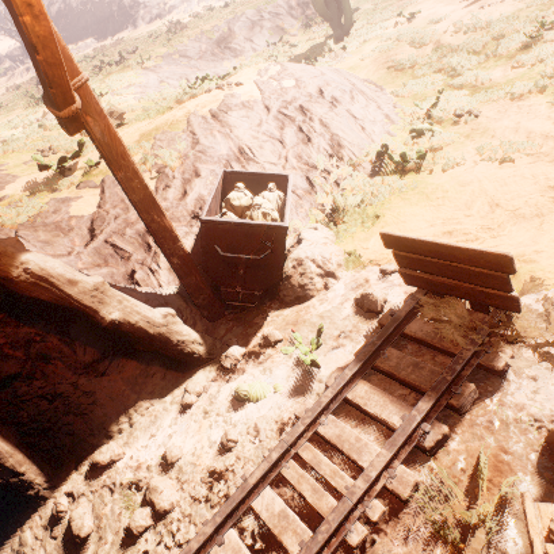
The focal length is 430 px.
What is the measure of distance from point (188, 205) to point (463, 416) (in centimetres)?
456

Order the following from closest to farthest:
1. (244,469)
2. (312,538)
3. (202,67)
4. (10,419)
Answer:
(312,538), (244,469), (10,419), (202,67)

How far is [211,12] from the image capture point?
3040 cm

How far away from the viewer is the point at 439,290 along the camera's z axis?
4102 mm

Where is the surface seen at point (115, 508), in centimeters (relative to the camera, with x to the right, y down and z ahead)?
(-150, 212, 403)

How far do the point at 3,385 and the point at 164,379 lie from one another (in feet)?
5.30

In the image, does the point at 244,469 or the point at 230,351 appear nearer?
the point at 244,469

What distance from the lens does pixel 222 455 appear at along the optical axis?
399cm

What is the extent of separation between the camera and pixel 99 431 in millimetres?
4551

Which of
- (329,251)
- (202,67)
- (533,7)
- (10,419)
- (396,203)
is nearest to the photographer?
(10,419)

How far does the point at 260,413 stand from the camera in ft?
13.7

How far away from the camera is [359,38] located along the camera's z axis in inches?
650

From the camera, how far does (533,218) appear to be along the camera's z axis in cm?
541

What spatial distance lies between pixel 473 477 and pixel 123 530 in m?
2.87

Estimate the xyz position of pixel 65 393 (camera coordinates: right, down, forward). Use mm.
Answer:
(-2187, 1188, 4372)

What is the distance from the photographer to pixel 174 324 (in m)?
4.71

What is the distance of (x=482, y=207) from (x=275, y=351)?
347 cm

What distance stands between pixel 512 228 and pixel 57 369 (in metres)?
5.35

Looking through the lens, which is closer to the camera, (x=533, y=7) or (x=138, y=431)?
(x=138, y=431)

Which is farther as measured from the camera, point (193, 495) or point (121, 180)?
point (121, 180)

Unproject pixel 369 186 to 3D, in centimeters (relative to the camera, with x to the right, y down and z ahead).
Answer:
(150, -153, 729)

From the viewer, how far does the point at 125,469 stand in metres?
4.22

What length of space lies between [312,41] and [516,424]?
72.9 feet
